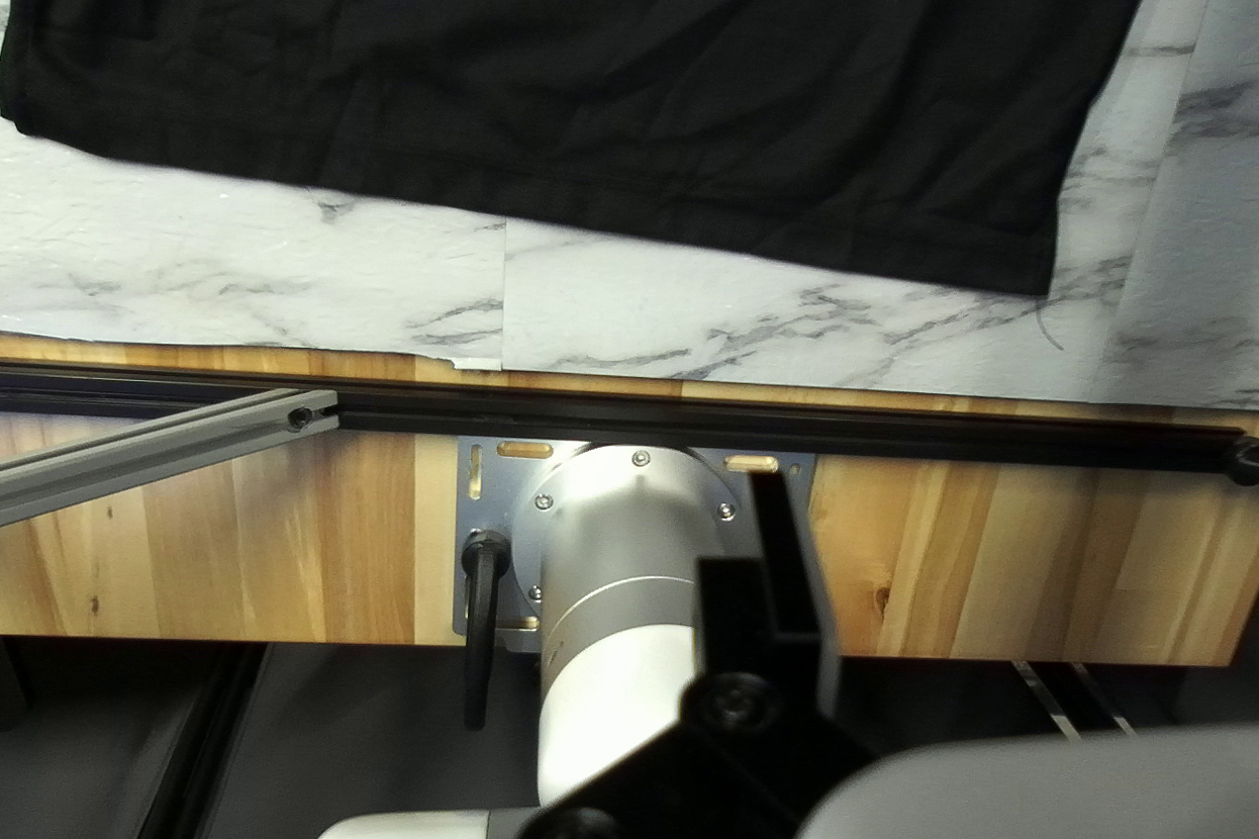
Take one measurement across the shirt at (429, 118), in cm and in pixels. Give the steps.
Actual size ≈ 47.1 cm
Edges: (6, 118), (1085, 118)
Apparent size = 1085 - 6 = 1079 px
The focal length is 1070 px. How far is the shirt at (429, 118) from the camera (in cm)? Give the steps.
Depth = focal length × actual size / apparent size = 1070 × 47.1 / 1079 = 46.7 cm
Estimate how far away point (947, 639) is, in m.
0.63
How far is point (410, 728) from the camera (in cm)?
59.0
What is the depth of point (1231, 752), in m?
0.08
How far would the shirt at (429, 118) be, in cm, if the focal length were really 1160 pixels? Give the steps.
Depth = focal length × actual size / apparent size = 1160 × 47.1 / 1079 = 50.6 cm
